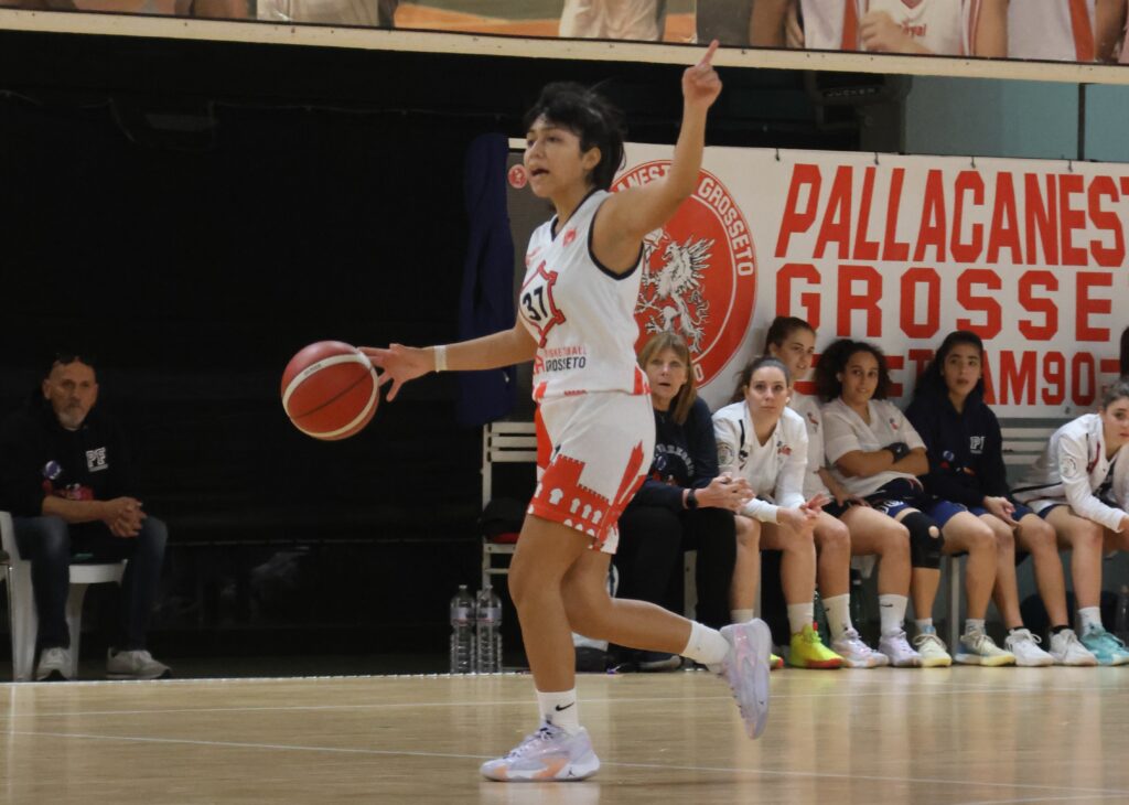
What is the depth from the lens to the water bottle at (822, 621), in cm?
1512.4
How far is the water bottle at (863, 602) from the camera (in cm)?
1572.9
